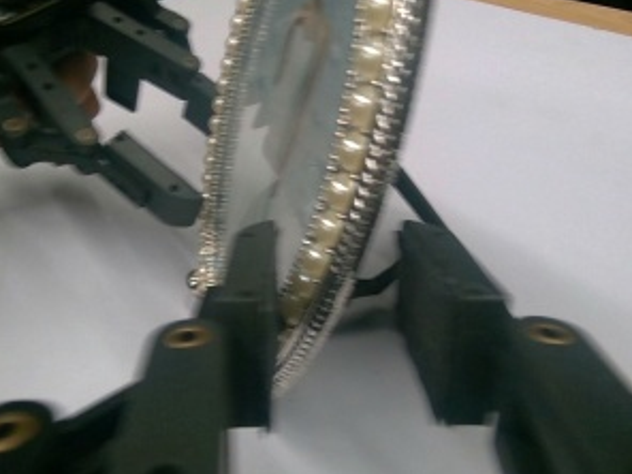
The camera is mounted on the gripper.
- How far from the camera would you say the spot at pixel 449,24 is, in cm?
- roughly 39.9 cm
- What's the 3D distance the spot at pixel 434,336 to the spot at pixel 88,184, in cm?
- roughly 26.4 cm
- the depth at the spot at pixel 88,184, in cm?
- roughly 28.3 cm
- Depth reading at the spot at pixel 174,295, in cm?
- roughly 21.5 cm
- The spot at pixel 332,191 closer than 4 cm to the lens?
- nope
